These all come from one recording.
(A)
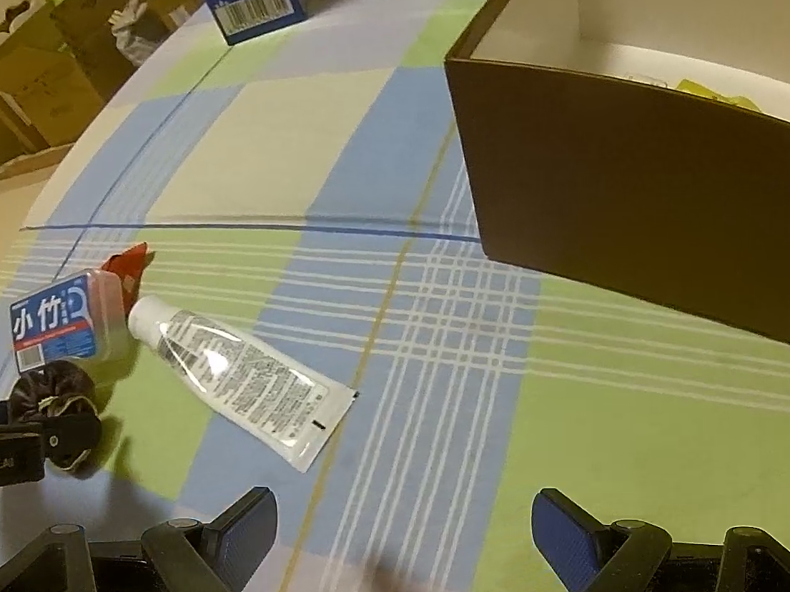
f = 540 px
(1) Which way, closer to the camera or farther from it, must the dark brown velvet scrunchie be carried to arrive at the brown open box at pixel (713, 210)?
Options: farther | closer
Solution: closer
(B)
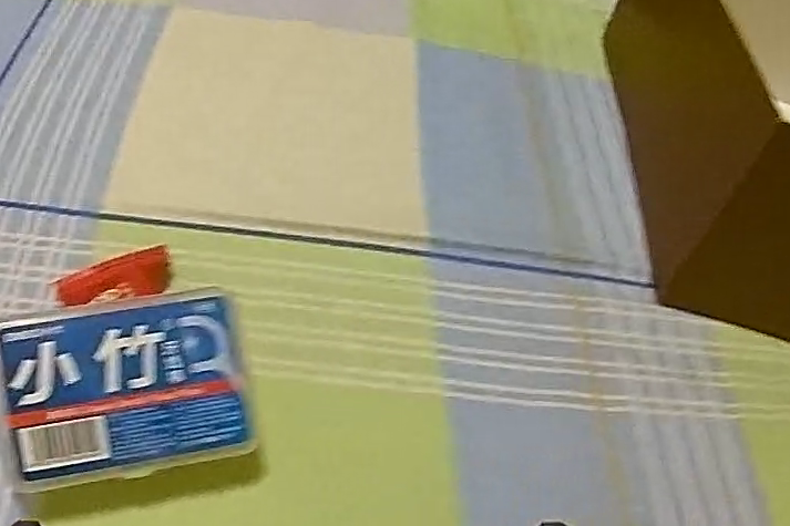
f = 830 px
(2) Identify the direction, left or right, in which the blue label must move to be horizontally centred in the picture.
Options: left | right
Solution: right
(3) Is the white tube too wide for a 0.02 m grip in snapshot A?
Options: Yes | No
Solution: Yes
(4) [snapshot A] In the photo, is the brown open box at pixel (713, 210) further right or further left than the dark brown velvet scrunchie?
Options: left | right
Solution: right
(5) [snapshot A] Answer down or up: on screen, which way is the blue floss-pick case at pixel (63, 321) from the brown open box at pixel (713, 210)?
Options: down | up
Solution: down
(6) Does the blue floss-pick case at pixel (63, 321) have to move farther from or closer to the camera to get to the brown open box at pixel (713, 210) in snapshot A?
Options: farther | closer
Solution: closer
